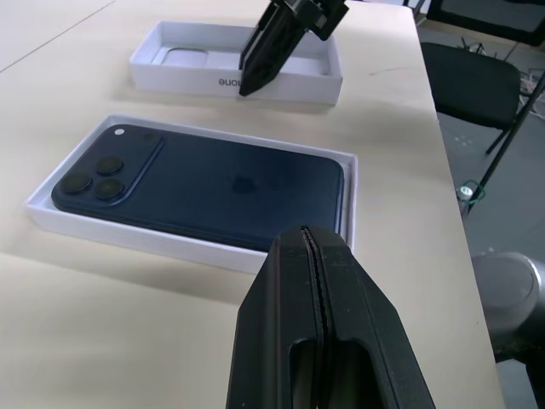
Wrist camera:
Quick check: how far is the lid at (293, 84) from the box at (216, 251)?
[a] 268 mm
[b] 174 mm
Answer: b
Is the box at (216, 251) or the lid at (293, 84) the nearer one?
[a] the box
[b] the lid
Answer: a
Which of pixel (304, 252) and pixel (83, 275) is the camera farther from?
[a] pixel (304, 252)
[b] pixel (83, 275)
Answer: b
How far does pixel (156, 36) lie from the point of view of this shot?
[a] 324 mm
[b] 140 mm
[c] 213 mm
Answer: a
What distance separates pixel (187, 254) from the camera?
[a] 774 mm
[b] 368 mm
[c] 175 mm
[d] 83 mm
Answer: c
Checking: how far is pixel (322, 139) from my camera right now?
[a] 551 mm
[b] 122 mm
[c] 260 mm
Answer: c
